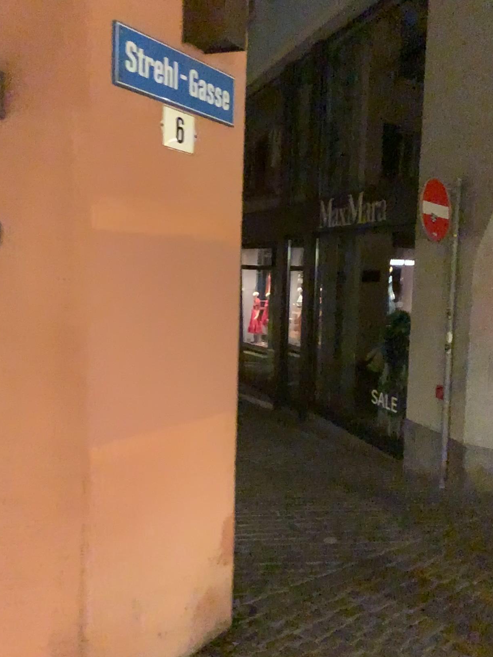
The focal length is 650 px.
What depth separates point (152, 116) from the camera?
2.38 metres

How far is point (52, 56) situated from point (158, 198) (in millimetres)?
609

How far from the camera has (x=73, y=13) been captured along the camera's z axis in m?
2.11

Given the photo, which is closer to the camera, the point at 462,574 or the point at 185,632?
the point at 185,632

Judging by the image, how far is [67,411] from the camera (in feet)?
7.35

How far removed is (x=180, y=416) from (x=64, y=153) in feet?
3.80

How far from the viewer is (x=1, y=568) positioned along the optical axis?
8.16ft

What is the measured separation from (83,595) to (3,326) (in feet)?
3.33

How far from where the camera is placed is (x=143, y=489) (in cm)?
254

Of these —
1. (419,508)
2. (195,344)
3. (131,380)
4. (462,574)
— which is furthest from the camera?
(419,508)

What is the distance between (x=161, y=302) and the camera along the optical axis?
256 centimetres

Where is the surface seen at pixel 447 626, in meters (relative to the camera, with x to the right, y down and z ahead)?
(1.01, 1.50, 3.27)

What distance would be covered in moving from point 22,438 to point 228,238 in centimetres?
123

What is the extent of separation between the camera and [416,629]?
3214 millimetres

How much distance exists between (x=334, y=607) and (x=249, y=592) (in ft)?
1.51

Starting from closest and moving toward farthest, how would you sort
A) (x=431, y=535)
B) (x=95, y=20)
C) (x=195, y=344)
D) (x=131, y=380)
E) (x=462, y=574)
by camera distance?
(x=95, y=20), (x=131, y=380), (x=195, y=344), (x=462, y=574), (x=431, y=535)

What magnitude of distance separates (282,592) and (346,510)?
1.41m

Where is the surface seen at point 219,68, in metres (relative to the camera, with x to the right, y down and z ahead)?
(-0.11, -1.09, 2.68)

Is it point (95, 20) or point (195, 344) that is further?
point (195, 344)

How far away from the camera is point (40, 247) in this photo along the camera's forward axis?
226 centimetres

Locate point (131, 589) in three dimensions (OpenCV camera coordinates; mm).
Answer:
(-442, 1006, 2519)

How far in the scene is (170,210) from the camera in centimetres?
255

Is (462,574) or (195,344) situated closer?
(195,344)
